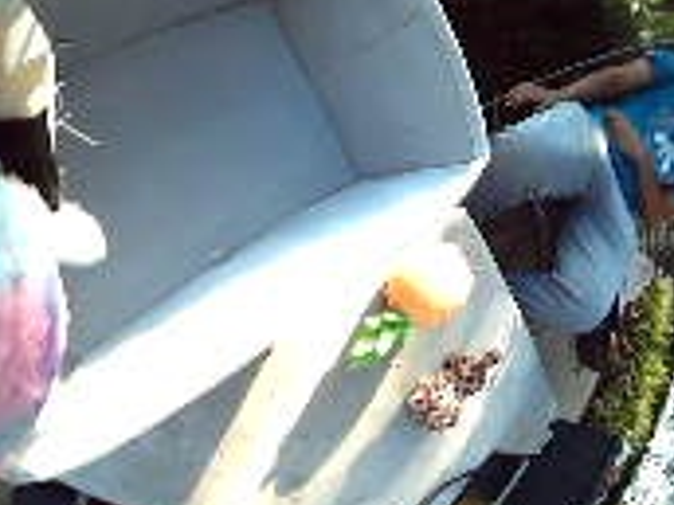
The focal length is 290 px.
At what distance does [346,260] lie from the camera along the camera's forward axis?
0.150m

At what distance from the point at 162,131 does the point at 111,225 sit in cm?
8.9

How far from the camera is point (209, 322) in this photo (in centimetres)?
14.4

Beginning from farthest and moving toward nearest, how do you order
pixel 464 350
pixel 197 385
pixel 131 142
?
pixel 464 350 > pixel 131 142 > pixel 197 385

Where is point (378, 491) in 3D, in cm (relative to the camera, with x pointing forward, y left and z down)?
(41.6, -8.2, 41.0)

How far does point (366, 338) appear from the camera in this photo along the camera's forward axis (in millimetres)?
317

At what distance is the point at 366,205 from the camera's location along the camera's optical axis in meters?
0.208

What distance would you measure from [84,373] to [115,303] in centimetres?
7.0

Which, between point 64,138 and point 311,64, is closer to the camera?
point 64,138

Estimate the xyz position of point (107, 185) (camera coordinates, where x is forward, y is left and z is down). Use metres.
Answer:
(0.193, 0.183, -0.057)

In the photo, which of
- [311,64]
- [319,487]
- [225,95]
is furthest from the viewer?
[319,487]

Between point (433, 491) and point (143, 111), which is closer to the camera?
point (143, 111)

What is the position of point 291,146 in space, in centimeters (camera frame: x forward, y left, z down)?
(27.4, 4.2, -10.2)

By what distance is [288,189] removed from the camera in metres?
0.275

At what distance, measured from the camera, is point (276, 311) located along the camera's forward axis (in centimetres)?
13.1

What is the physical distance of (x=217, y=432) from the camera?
0.269 m

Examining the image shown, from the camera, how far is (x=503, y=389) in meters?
0.580

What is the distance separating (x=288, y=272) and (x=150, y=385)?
0.301 feet

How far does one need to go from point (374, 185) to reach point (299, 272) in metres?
0.126

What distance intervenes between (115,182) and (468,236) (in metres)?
0.461

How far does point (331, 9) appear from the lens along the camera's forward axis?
209mm

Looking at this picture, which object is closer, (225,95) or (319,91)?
(225,95)

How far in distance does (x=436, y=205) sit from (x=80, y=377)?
25.6 cm
